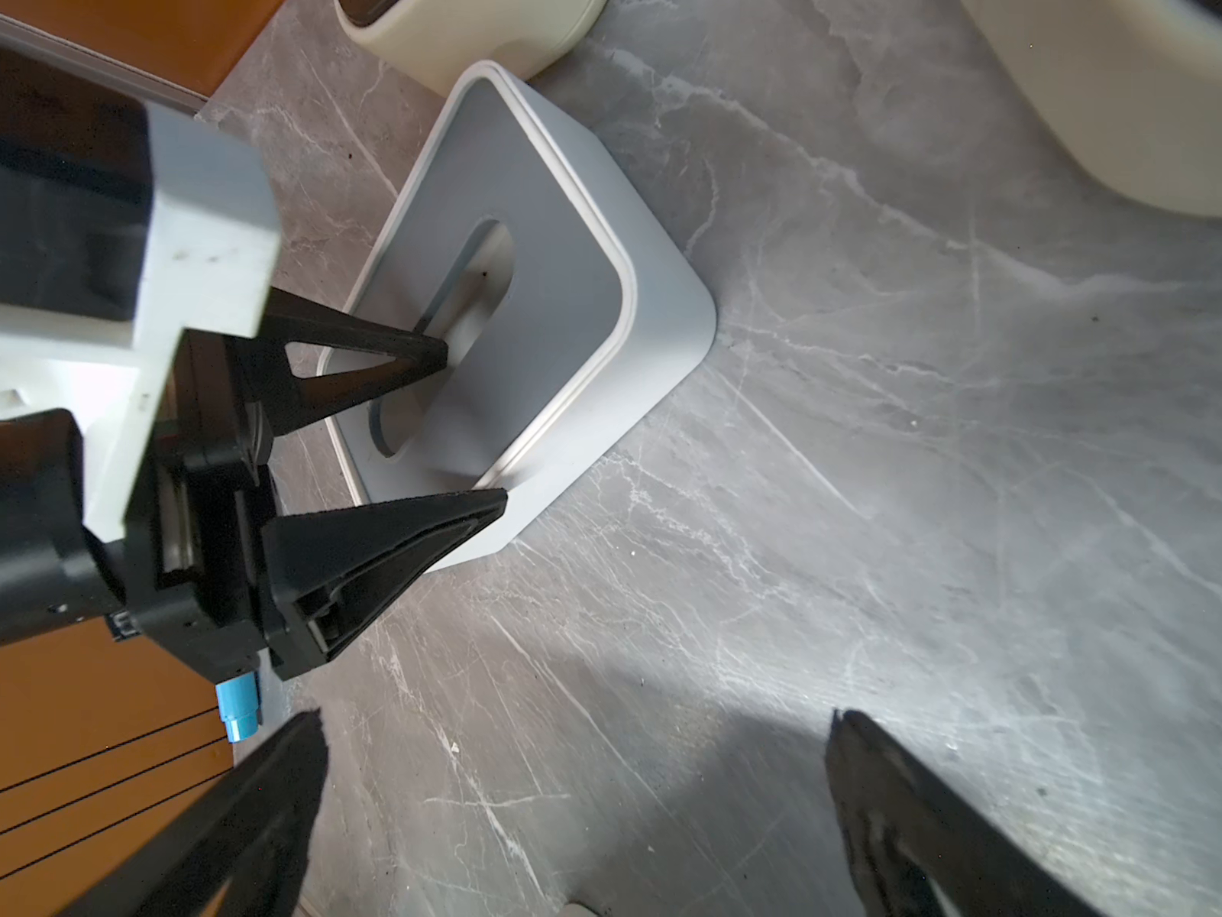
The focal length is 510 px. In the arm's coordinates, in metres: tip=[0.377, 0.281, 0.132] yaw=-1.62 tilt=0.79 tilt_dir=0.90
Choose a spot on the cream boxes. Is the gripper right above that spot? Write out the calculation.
Cream boxes: pixel (1168, 119)
Where the gripper would land: (787, 589)
Error right in the image ≈ 0.080 m
Error up in the image ≈ 0.106 m
Image right, in the arm's axes = (cos(yaw), sin(yaw)) = (cos(-1.62), sin(-1.62)) = (-0.049, -0.999)
Image up, in the arm's axes = (-sin(yaw), cos(yaw)) = (0.999, -0.049)
Move = error right × image right + error up × image up = 0.080 × (-0.049, -0.999) + 0.106 × (0.999, -0.049) = (0.102, -0.085) m
Target = tip + move = (0.377, 0.281) + (0.102, -0.085) = (0.479, 0.196) m
Distance to move = √(0.102² + (-0.085)²) = 0.133 m
Lined up (within 0.02 m)? 0.133 ≥ 0.02, so no
